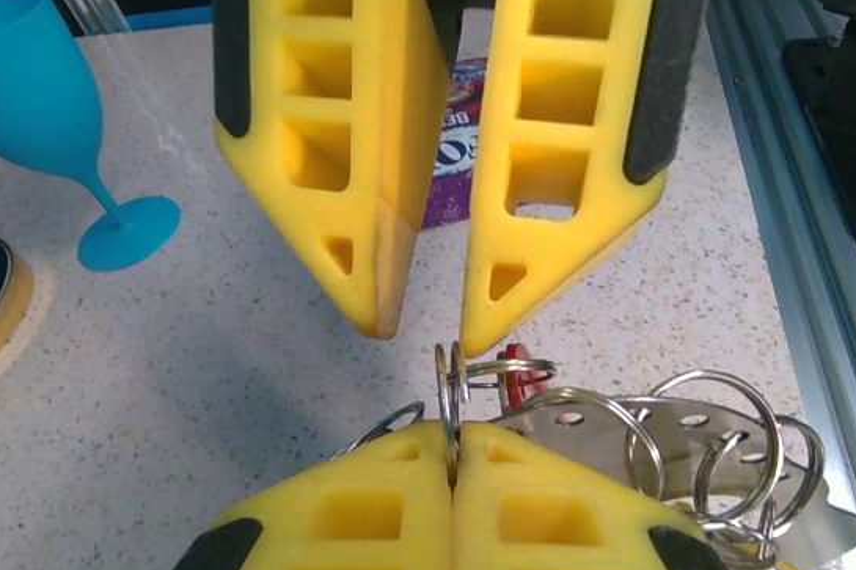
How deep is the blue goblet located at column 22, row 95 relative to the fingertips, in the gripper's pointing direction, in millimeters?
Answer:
Close to 249 mm.
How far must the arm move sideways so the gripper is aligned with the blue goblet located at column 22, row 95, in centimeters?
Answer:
Maybe 23.1 cm left.
